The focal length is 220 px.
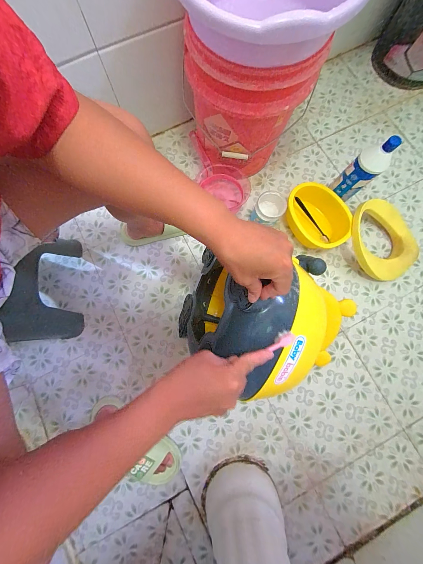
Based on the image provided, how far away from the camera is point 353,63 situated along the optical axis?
86.9 cm

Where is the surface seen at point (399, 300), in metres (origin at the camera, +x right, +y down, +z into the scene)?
(0.602, 0.050, 0.750)

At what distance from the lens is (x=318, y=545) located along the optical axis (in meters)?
0.664

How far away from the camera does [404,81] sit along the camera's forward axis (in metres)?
0.841

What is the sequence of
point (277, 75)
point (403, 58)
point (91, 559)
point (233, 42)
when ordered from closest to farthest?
point (233, 42), point (277, 75), point (91, 559), point (403, 58)

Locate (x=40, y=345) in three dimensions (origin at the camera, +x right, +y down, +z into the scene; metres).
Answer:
(-0.531, 0.189, 0.679)

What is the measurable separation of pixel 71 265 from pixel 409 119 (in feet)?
4.431

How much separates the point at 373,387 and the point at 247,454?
16.60 inches

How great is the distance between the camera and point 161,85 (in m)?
0.653

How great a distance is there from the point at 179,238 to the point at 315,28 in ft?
1.798

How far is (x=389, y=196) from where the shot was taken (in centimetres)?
79.4

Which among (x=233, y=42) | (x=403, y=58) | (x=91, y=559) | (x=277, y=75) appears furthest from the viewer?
(x=403, y=58)

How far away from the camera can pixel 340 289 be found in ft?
2.426

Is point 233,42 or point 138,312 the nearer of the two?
point 233,42

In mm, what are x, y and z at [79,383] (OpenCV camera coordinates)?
(-400, 298, 673)

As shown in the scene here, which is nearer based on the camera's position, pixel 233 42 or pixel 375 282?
pixel 233 42

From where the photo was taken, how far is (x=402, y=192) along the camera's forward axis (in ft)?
2.622

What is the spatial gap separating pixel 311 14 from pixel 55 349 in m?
0.940

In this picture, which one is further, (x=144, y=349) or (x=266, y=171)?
(x=266, y=171)

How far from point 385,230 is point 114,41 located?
3.062 feet

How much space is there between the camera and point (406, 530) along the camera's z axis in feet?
2.211

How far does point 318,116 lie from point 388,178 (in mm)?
344

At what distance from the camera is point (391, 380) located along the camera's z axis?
0.721m
